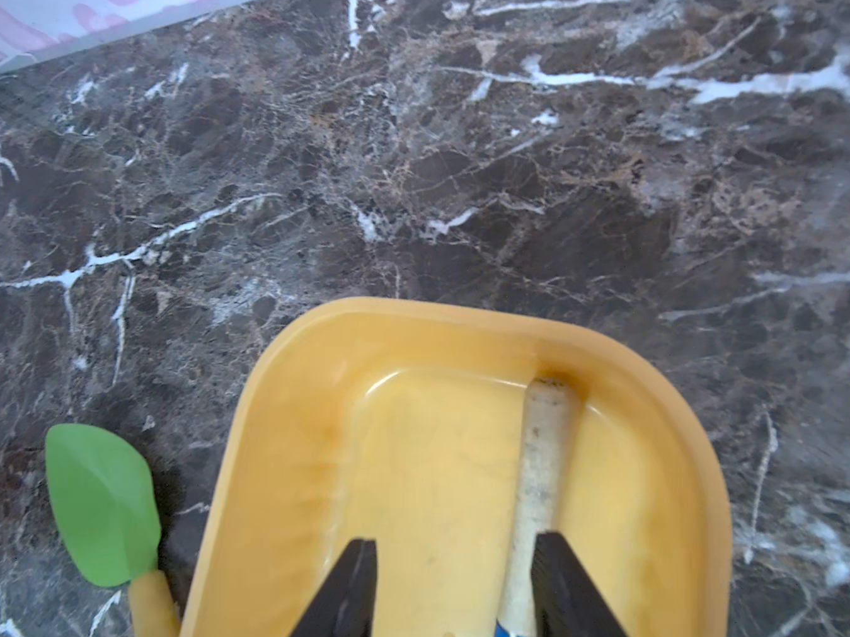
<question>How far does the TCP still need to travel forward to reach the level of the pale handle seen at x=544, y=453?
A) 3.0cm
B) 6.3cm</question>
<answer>B)</answer>
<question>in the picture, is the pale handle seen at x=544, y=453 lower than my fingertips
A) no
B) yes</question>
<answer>A)</answer>
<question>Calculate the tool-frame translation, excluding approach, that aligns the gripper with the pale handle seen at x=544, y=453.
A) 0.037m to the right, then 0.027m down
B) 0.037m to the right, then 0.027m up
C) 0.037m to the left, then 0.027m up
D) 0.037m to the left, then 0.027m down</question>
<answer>A)</answer>
